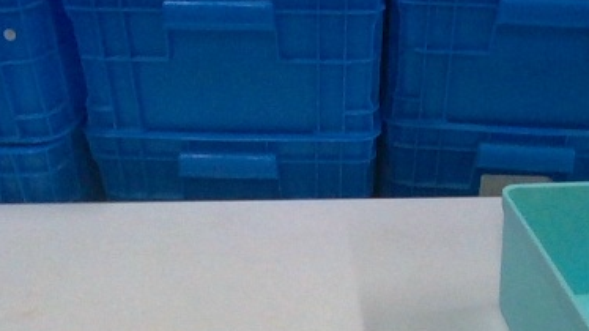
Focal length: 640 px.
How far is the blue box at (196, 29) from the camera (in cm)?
61.1
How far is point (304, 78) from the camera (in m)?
0.63
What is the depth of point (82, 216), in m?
0.62
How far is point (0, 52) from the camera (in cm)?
57.6
